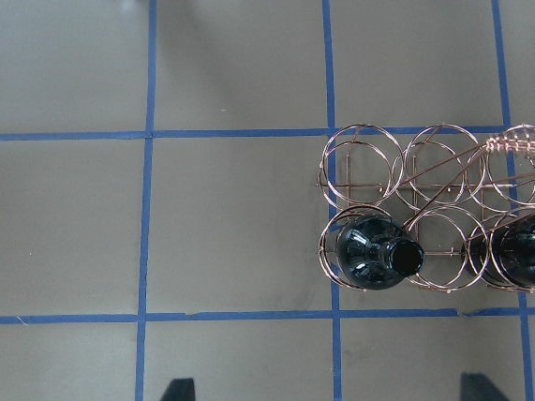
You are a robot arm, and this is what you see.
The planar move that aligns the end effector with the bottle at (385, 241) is 0.058 meters right and 0.026 meters up.
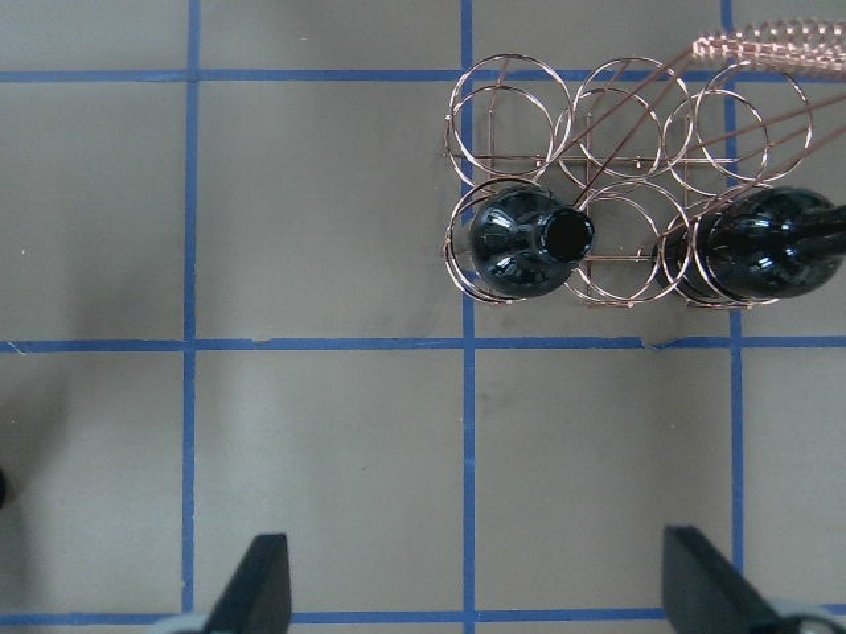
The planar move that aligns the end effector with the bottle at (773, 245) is 0.201 meters right and 0.078 meters up.
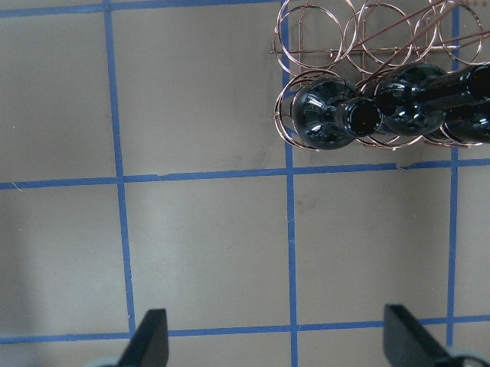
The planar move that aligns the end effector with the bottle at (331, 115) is 0.064 meters right and 0.101 meters up.
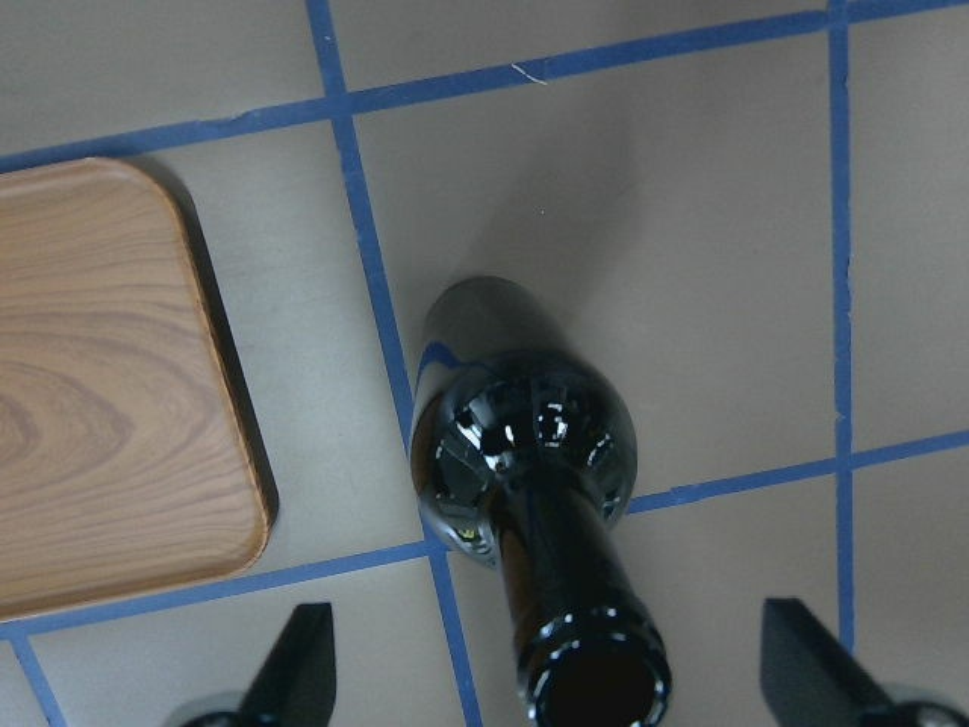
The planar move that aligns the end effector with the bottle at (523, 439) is 0.003 meters left and 0.032 meters up.
